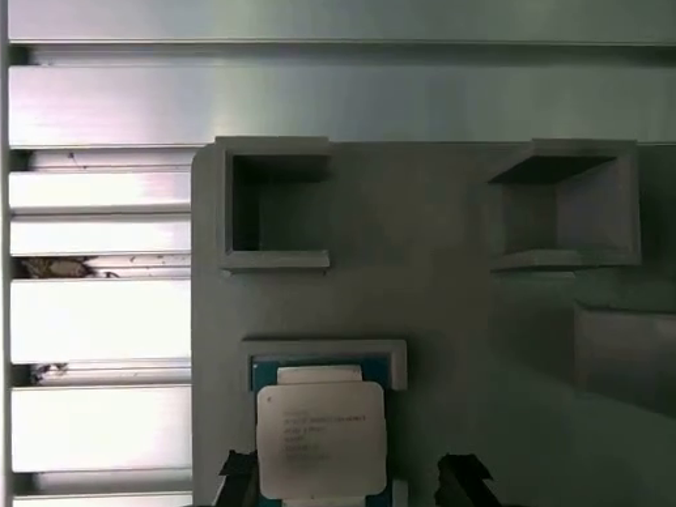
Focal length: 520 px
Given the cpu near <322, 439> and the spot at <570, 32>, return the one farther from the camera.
The spot at <570, 32> is the more distant one.
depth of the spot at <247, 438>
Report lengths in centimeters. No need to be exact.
It's 18 centimeters away.
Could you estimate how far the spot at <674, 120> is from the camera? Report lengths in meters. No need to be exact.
Close to 0.21 meters.
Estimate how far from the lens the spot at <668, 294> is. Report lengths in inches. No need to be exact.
Depth: 8 inches.
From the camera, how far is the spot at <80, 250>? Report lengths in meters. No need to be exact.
0.19 meters, roughly.
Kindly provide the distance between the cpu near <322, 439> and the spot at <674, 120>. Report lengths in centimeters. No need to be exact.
approx 18 centimeters
